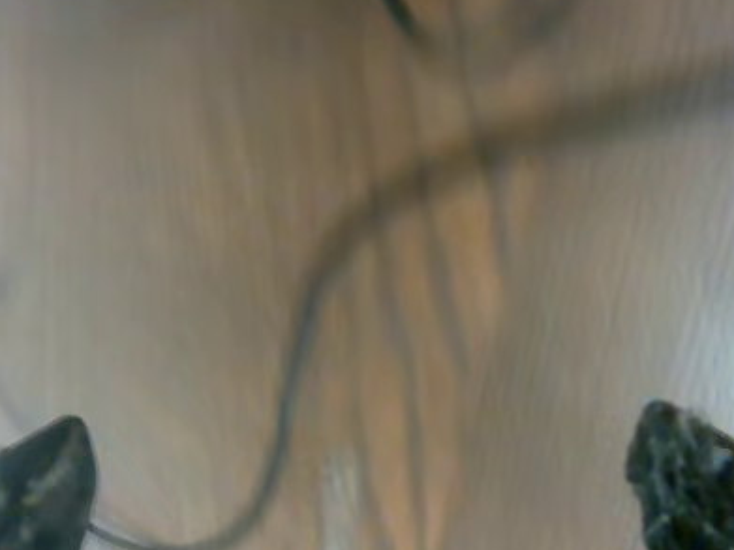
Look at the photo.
With the spot at (565, 410) set to zero depth, the spot at (109, 502) sits at 6 inches.
Looking through the camera, the spot at (436, 494) is about 10 inches away.
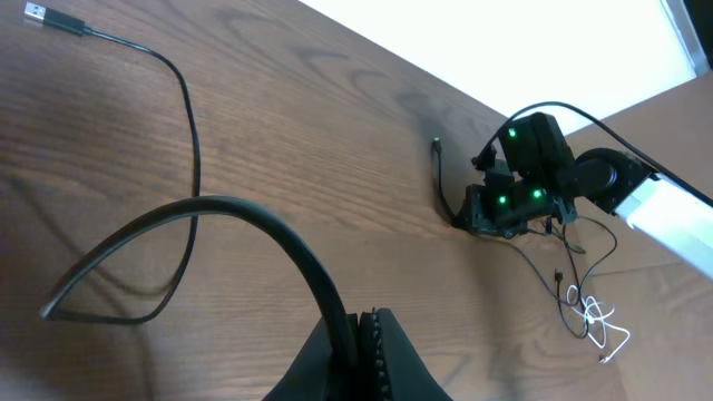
With the spot at (631, 183) set to zero depth, the spot at (584, 251) sits at 25 inches.
Looking through the camera, the spot at (124, 270) is about 12 inches away.
